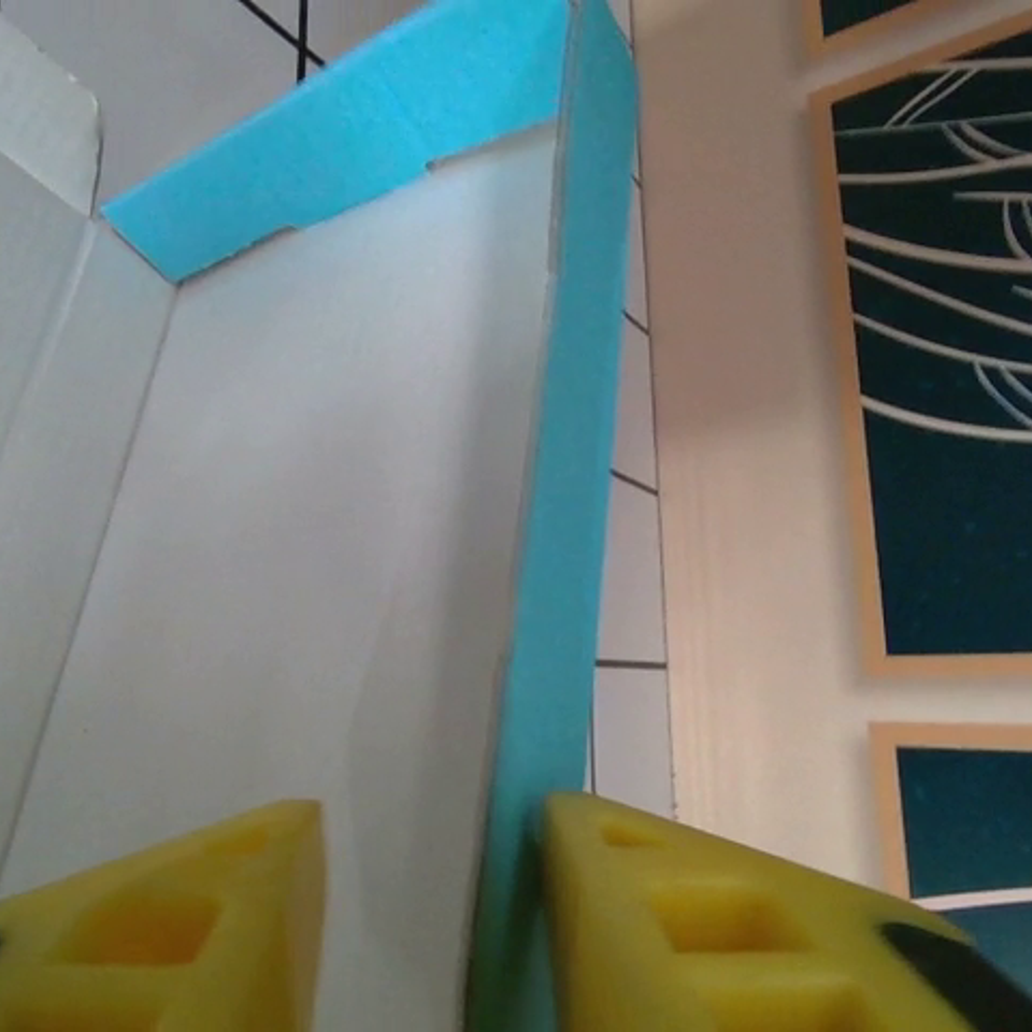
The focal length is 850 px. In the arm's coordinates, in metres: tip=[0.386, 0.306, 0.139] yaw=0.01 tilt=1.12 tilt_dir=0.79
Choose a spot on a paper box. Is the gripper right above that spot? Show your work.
Paper box: pixel (117, 557)
Where the gripper would land: (428, 838)
Error right in the picture ≈ 0.038 m, ignoring height (the point only appears left of the landing spot because of the viewpoint)
Error up in the picture ≈ 0.050 m
Picture right, in the arm's axes = (cos(yaw), sin(yaw)) = (cos(0.01), sin(0.01)) = (1.000, 0.010)
Picture up, in the arm's axes = (-sin(yaw), cos(yaw)) = (-0.010, 1.000)
Move = error right × picture right + error up × picture up = 0.038 × (1.000, 0.010) + 0.050 × (-0.010, 1.000) = (0.037, 0.050) m
New position = tip + move = (0.386, 0.306) + (0.037, 0.050) = (0.423, 0.356) m
Distance to move = √(0.037² + 0.050²) = 0.062 m
Lined up (within 0.02 m)? 0.062 ≥ 0.02, so no
